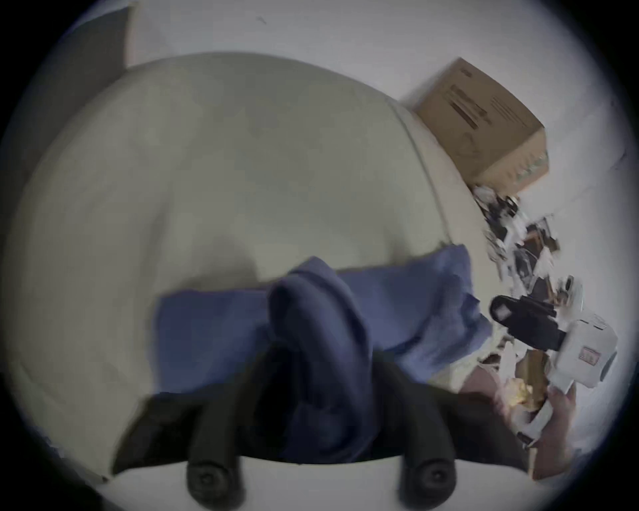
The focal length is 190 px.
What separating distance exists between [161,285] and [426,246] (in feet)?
1.170

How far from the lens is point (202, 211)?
6.31 inches

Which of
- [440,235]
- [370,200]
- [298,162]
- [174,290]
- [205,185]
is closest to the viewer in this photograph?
[174,290]

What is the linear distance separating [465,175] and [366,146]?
63.4cm

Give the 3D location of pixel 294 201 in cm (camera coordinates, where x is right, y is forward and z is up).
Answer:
(-2.9, 20.8, 6.3)

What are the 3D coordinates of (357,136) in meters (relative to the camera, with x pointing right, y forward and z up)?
(0.075, 0.326, 0.242)

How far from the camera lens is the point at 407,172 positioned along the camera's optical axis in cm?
35.5

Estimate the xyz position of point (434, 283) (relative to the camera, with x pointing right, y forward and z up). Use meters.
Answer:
(0.156, 0.225, -0.036)

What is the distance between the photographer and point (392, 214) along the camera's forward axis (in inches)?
10.77

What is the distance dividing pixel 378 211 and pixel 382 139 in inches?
9.55

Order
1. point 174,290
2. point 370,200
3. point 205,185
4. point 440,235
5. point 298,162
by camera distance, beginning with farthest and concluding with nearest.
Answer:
1. point 440,235
2. point 370,200
3. point 298,162
4. point 205,185
5. point 174,290

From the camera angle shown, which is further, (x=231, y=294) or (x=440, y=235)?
(x=440, y=235)

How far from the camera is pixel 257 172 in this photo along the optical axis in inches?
7.90

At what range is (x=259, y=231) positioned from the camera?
0.584 feet

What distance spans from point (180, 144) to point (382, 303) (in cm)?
30.9

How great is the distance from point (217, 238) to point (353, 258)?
0.472ft

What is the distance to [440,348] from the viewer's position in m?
0.194

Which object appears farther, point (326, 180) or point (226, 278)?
point (326, 180)

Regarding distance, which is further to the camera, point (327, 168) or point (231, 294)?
point (327, 168)

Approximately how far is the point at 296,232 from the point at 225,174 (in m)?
0.106

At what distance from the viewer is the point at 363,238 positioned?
23.0 cm

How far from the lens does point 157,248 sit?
0.427ft

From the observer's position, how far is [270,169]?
0.210 meters
